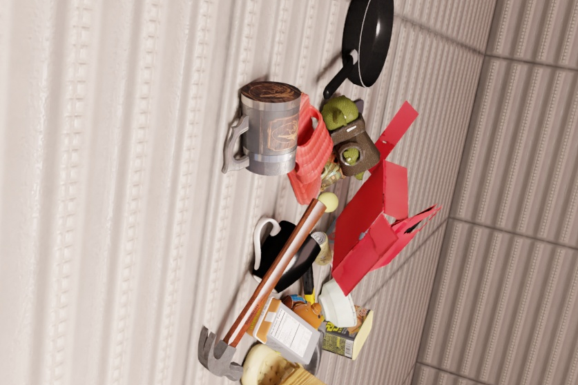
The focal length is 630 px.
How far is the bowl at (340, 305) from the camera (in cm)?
139.2
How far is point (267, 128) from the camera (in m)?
0.814
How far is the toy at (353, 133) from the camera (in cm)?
114.3
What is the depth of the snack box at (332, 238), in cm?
134.1
